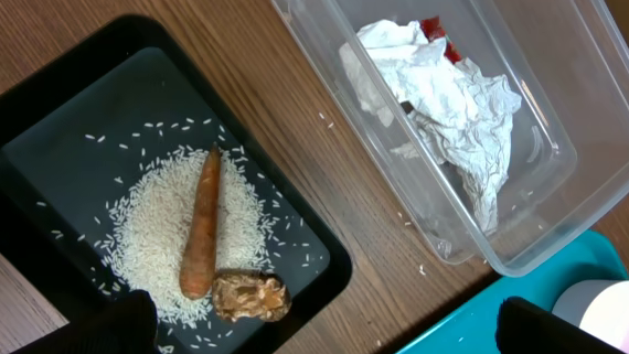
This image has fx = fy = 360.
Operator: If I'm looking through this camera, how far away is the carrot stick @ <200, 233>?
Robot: about 287 mm
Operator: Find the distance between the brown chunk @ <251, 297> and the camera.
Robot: about 298 mm
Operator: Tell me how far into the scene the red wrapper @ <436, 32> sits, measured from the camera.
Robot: about 317 mm
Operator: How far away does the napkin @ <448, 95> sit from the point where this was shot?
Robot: about 296 mm
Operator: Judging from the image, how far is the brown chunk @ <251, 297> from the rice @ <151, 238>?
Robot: about 97 mm
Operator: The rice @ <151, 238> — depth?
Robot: about 303 mm
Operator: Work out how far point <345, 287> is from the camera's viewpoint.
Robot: about 311 mm
